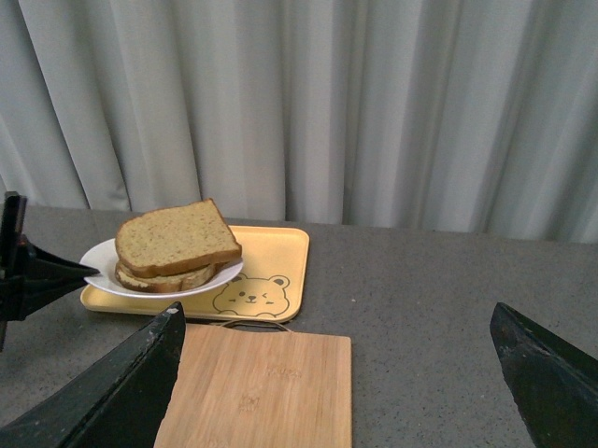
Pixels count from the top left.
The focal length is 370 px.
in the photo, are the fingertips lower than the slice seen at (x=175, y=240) Yes.
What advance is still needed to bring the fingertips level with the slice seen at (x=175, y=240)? About 332 millimeters.
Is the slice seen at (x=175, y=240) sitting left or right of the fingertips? That's left.
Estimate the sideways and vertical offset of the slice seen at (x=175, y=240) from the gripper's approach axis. It's 170 millimeters left and 184 millimeters down in the gripper's frame.
